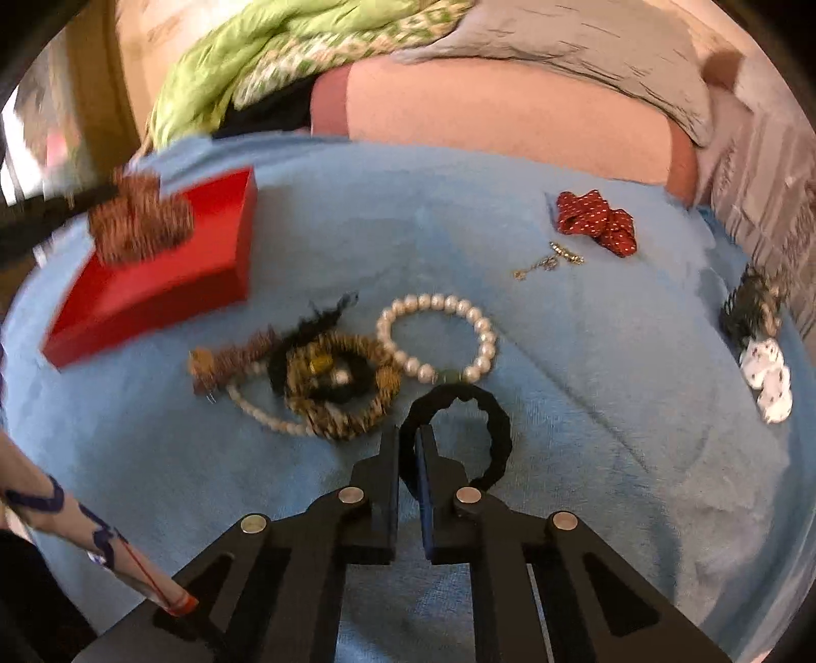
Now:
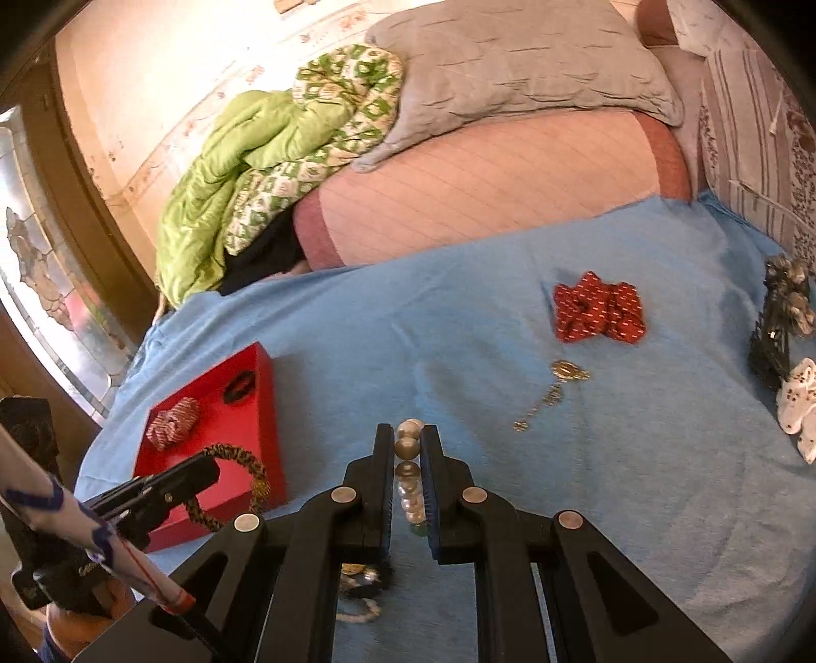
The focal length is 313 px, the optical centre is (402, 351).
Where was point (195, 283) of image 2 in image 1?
[189, 125]
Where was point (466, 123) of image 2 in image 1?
[515, 58]
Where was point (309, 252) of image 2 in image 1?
[317, 119]
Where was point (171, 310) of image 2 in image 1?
[153, 151]
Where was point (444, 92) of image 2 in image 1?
[508, 26]
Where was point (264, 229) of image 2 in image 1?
[279, 90]
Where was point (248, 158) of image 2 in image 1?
[291, 23]
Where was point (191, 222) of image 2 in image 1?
[209, 67]
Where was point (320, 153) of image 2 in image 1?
[367, 35]
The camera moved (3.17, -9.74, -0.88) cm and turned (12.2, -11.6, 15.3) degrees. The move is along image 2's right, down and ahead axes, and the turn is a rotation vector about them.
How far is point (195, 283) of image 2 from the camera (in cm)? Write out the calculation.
Same point in image 1: (189, 125)
Lens distortion: too large to triangulate
Depth: about 63.7 cm
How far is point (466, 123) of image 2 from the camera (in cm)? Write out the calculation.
Same point in image 1: (515, 58)
Lens distortion: too large to triangulate
Depth: about 43.0 cm
